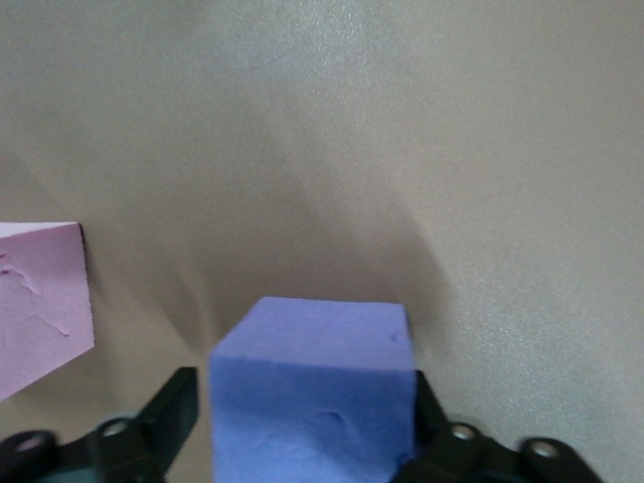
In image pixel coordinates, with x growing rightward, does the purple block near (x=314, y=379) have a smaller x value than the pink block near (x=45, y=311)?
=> no
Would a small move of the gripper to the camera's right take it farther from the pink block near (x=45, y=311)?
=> yes
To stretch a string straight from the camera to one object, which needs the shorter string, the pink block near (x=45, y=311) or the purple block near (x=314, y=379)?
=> the purple block
